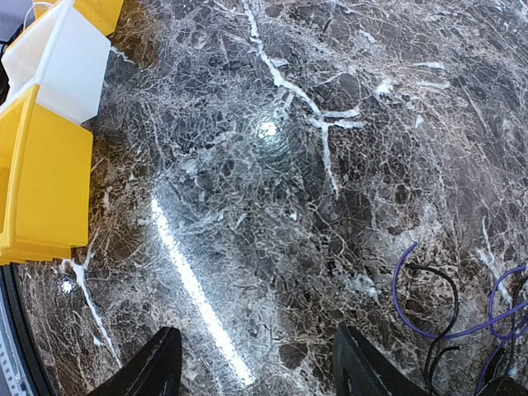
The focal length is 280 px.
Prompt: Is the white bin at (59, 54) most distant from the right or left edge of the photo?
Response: Right.

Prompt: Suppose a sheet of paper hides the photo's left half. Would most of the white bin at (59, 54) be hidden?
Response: Yes.

